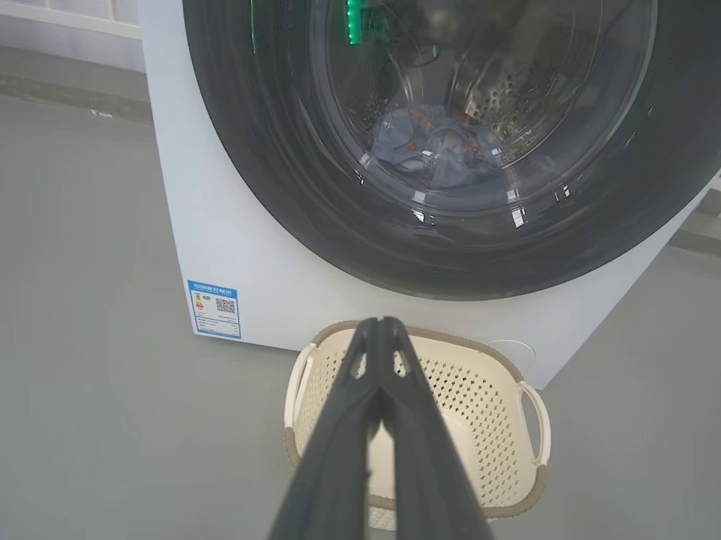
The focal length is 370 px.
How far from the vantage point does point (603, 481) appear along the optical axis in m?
0.52

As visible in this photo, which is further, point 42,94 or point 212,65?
point 42,94

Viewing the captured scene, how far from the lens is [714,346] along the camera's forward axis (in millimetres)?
839

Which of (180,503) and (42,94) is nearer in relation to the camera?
(180,503)

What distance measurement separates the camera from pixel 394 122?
422mm

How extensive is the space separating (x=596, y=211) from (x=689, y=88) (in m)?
0.12

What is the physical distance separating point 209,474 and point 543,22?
61.3 cm

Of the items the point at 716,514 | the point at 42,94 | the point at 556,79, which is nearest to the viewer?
the point at 556,79

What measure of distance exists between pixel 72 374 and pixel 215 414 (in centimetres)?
21.2

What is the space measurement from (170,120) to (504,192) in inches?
14.64

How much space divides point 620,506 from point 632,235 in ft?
1.41

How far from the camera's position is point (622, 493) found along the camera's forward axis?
504 mm

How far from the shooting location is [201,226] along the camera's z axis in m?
0.47

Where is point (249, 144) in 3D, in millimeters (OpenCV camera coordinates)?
(-105, -120, 366)

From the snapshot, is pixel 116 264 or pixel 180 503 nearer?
pixel 180 503

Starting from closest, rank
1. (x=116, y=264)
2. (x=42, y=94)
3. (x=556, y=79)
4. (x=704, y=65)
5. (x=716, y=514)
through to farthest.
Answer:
1. (x=704, y=65)
2. (x=556, y=79)
3. (x=716, y=514)
4. (x=116, y=264)
5. (x=42, y=94)

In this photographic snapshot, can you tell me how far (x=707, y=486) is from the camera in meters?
0.53

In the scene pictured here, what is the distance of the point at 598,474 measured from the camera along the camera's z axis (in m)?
0.52

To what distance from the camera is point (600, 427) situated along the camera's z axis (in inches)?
23.41

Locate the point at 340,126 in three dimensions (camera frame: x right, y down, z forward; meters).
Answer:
(-0.020, -0.151, 0.395)

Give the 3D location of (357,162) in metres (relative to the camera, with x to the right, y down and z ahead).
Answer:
(-0.002, -0.117, 0.408)

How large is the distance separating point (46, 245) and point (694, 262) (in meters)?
1.64

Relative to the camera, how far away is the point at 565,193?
1.219 ft
